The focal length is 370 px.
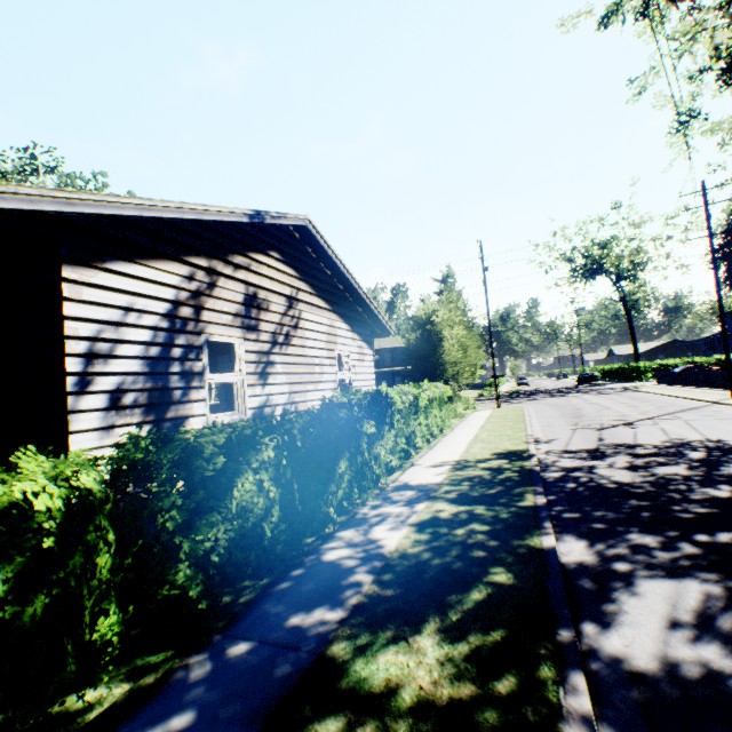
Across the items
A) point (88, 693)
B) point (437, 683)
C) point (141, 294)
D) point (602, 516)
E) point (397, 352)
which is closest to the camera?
point (437, 683)

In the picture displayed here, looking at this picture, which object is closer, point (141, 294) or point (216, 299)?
point (141, 294)

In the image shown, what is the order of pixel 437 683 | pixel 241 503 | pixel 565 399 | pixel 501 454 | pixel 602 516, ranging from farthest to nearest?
1. pixel 565 399
2. pixel 501 454
3. pixel 602 516
4. pixel 241 503
5. pixel 437 683

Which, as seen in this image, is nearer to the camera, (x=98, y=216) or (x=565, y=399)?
(x=98, y=216)

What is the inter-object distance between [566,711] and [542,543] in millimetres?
2649

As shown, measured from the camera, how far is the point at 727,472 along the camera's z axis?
7512 millimetres

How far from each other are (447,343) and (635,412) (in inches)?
381

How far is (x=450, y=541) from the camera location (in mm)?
5258

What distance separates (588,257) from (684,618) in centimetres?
5396

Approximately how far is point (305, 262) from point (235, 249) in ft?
9.15

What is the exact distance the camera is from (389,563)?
15.7 ft

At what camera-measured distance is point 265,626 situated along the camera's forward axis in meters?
3.72

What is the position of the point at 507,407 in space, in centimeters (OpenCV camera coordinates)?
(970, 287, 2514)

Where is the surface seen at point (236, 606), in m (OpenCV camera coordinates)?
(-1.45, 2.69, 4.09)

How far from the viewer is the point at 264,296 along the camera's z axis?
8109mm

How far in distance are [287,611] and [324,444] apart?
9.25 feet

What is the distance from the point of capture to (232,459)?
468 centimetres

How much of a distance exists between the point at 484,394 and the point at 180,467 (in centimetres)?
3901

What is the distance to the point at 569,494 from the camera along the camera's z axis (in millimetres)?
7109

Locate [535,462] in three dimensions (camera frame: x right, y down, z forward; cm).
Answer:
(434, 247, 935)

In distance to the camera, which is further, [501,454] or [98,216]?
[501,454]

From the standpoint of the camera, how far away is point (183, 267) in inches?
242

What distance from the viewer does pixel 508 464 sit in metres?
9.37
